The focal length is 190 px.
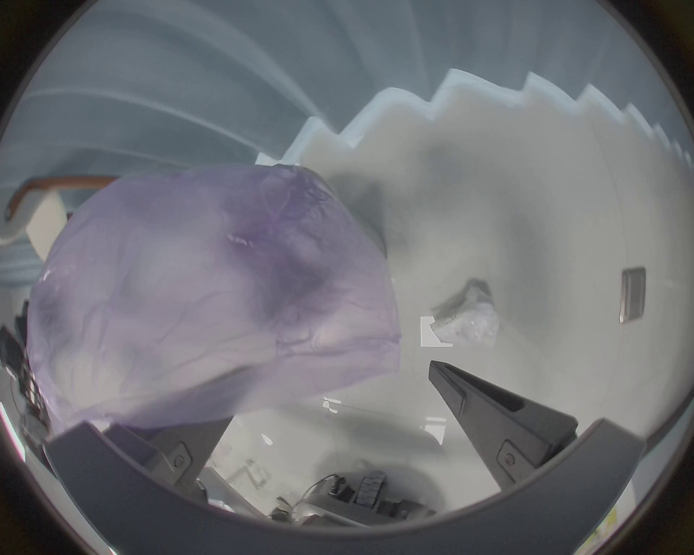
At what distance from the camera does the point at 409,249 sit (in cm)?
37.6

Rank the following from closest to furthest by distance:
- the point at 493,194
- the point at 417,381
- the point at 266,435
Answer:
the point at 493,194
the point at 417,381
the point at 266,435

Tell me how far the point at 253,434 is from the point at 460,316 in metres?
1.14

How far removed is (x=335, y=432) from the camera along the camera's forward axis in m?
0.50

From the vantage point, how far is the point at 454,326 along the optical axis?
300mm

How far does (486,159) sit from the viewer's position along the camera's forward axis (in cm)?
28.3

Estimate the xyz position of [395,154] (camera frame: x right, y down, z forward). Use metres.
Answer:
(0.113, -0.282, 0.367)

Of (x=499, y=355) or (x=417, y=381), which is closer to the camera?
(x=499, y=355)

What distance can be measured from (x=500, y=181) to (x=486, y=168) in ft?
0.13

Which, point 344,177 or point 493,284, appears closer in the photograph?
point 493,284

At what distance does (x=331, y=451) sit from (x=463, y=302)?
66.4 cm

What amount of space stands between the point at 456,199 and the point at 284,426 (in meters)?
0.95

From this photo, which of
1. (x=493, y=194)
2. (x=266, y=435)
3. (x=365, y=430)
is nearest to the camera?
(x=493, y=194)

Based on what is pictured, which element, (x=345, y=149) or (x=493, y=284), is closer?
(x=493, y=284)

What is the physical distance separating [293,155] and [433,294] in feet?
1.81

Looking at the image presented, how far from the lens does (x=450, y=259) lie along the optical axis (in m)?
0.34

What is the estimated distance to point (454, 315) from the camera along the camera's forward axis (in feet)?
0.99

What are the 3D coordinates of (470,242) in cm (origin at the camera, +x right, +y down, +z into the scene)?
(24.3, -7.0, 32.1)

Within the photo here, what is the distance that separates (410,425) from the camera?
39.4cm

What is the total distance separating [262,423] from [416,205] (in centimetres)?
104.3

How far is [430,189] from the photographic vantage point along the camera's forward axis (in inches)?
13.56

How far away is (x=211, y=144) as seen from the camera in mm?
376

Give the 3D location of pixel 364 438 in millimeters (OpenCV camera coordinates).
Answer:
(57, 481, 456)
